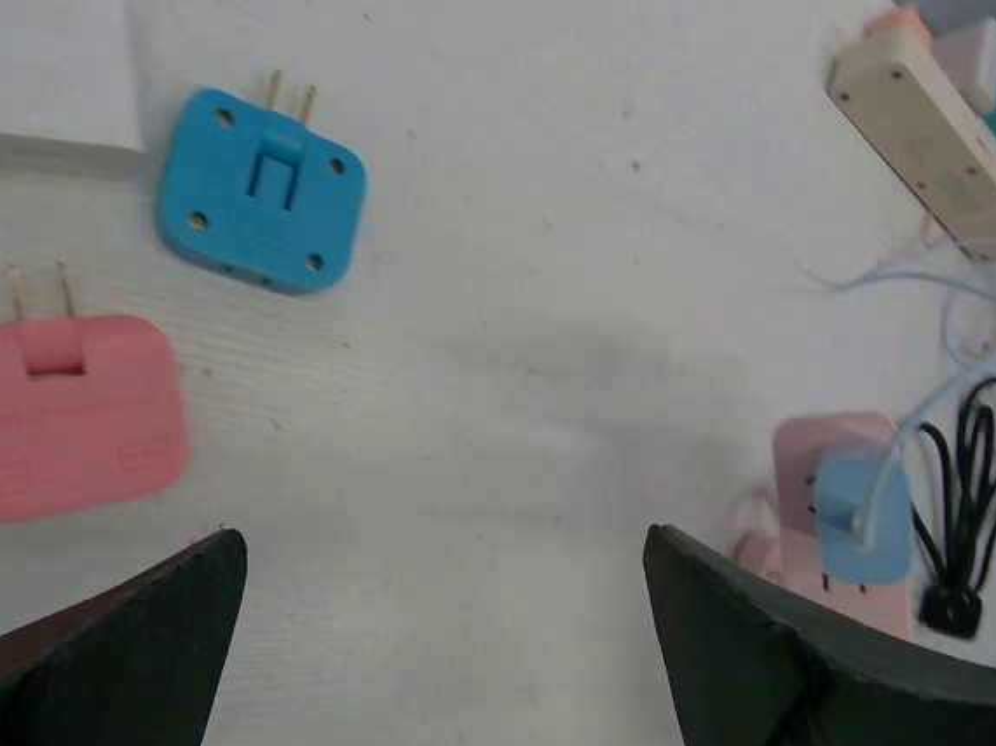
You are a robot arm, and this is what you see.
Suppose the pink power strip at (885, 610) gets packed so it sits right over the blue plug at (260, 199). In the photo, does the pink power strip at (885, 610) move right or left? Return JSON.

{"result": "left"}

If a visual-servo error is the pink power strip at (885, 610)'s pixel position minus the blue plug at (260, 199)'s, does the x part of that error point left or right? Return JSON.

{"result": "right"}

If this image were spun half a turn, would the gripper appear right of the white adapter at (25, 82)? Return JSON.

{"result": "no"}

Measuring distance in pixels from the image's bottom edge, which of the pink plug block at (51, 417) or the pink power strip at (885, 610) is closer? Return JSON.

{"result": "the pink power strip"}

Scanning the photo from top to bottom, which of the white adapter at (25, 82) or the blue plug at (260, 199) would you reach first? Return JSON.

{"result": "the white adapter"}

